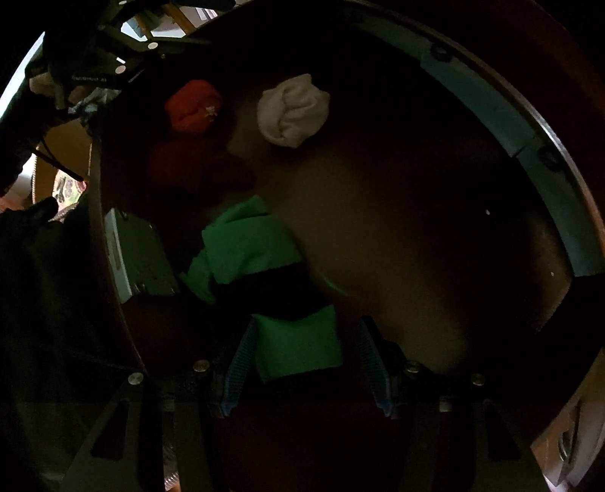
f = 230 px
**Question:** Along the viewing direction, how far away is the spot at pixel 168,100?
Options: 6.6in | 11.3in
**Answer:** 6.6in

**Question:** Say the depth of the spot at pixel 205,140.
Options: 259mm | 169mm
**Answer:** 169mm

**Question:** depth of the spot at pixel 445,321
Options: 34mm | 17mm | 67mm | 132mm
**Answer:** 132mm

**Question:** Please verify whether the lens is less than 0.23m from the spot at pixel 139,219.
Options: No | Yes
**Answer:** Yes

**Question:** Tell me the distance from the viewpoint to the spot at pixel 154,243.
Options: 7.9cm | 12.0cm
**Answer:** 12.0cm

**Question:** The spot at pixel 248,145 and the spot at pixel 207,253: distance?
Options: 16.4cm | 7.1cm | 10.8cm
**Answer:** 10.8cm

